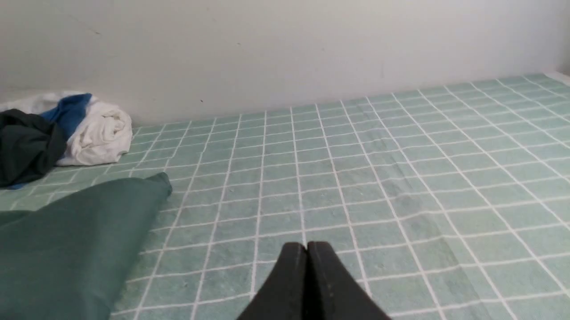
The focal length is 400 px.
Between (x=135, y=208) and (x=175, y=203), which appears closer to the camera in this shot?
(x=135, y=208)

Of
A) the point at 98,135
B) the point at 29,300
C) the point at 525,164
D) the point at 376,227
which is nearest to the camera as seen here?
the point at 29,300

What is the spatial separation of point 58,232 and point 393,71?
23.70 inches

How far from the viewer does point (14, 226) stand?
41.3 centimetres

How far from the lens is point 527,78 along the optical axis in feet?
2.413

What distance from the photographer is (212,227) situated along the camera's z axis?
1.454ft

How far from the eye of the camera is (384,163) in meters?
0.527

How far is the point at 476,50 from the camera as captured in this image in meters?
0.737

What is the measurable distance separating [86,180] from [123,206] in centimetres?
22.7

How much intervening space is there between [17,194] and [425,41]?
707mm

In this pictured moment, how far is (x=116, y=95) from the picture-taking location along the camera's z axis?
2.521 feet

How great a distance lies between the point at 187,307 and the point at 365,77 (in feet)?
1.820

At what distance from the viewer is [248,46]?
2.378 ft

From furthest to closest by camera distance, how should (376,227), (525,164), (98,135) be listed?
1. (98,135)
2. (525,164)
3. (376,227)

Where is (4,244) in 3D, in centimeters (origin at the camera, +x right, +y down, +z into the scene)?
(-28.3, 7.6, 39.6)

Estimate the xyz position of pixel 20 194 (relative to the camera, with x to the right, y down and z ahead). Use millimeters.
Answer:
(-398, 39, 592)

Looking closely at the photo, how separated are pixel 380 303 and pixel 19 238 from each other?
347 millimetres

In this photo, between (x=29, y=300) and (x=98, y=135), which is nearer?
(x=29, y=300)

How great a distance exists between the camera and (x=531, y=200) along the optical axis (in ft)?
1.361

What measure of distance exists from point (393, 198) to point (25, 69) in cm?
70.0

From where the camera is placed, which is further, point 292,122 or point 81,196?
point 292,122

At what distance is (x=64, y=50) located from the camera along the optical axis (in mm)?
722

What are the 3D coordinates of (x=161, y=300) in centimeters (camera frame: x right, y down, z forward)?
(-11.5, 11.7, 35.5)
